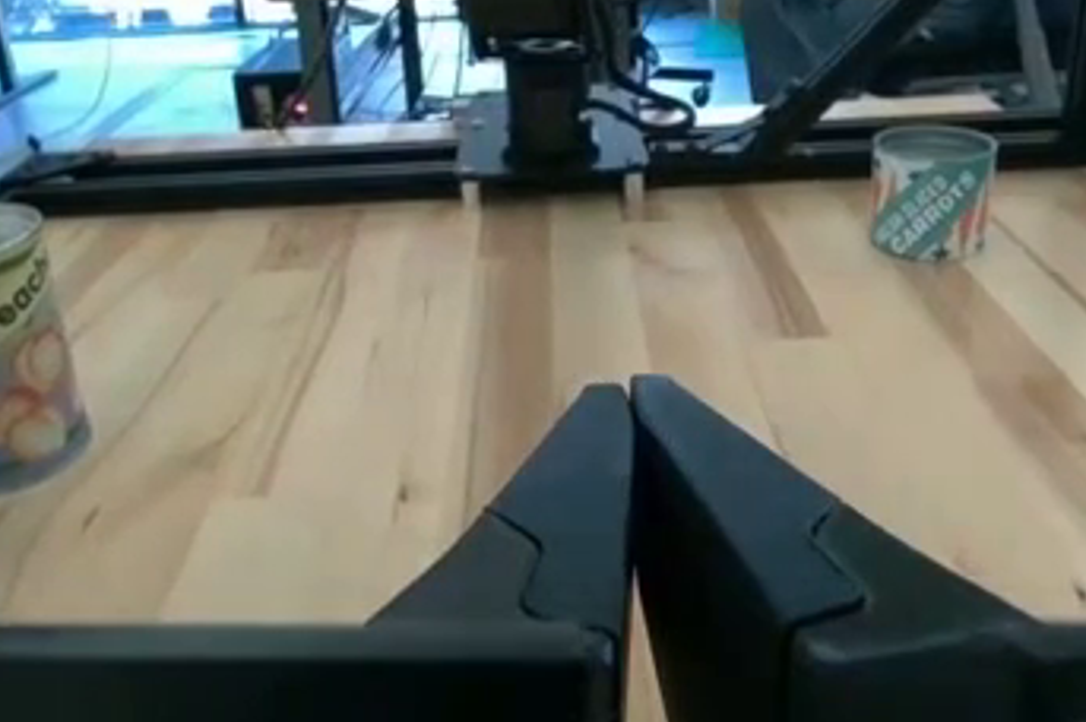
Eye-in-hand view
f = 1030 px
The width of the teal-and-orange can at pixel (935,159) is 0.058 m.
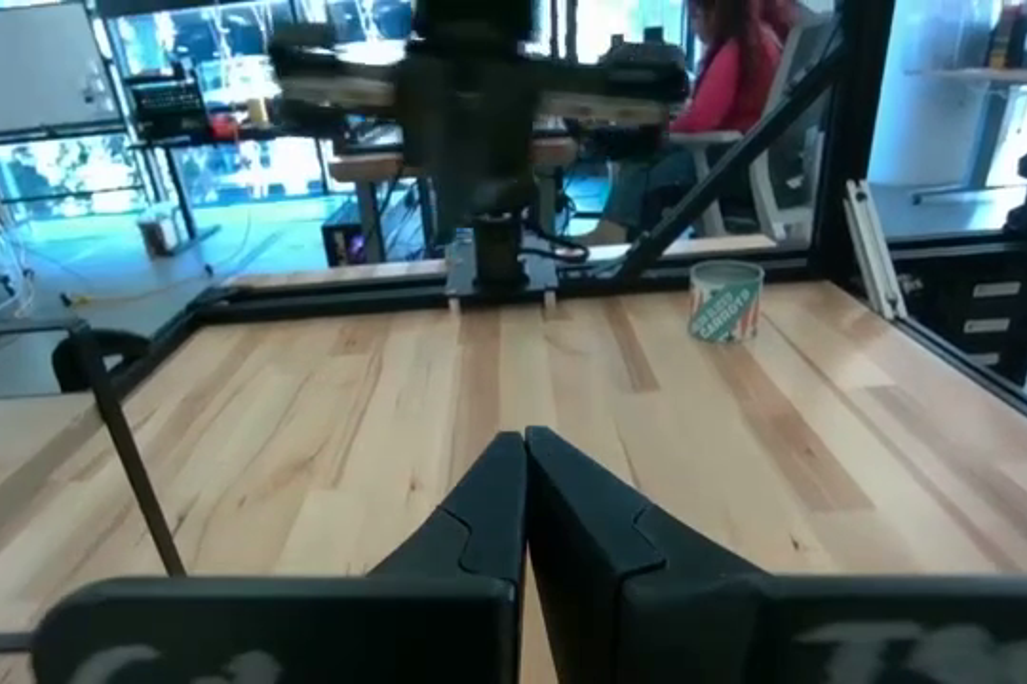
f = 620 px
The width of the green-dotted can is 0.057 m.
